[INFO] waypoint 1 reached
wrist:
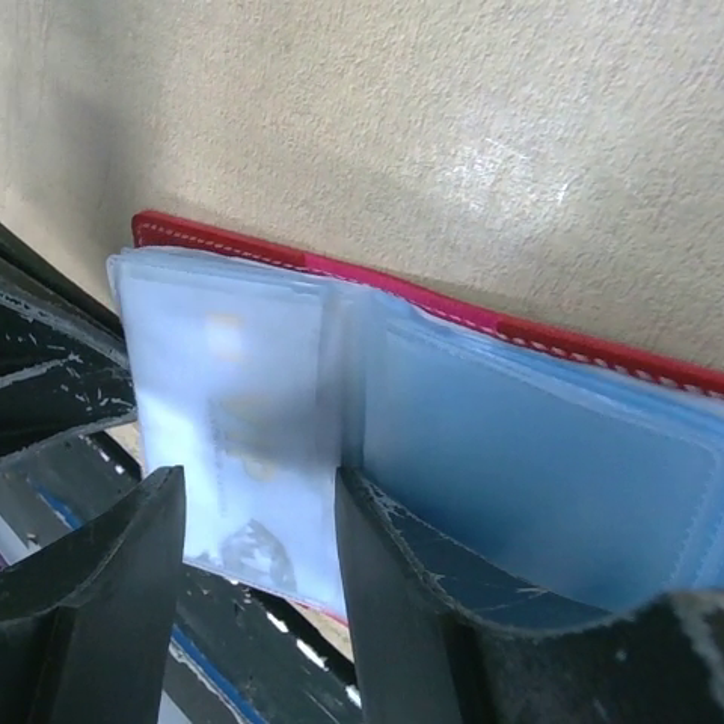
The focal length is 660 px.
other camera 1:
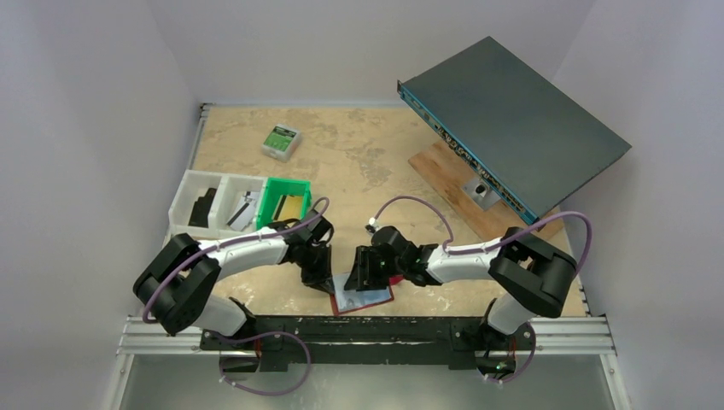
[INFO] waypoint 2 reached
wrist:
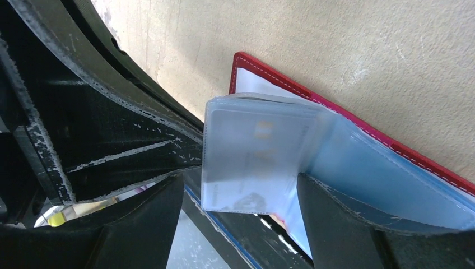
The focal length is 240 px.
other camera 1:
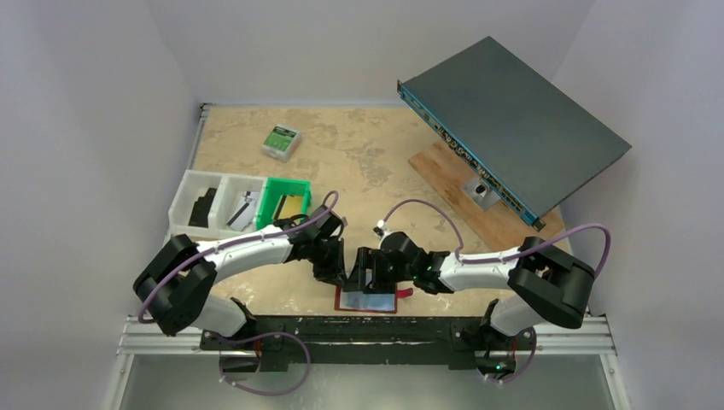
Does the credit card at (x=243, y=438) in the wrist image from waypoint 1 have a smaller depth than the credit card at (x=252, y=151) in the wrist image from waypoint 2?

Nope

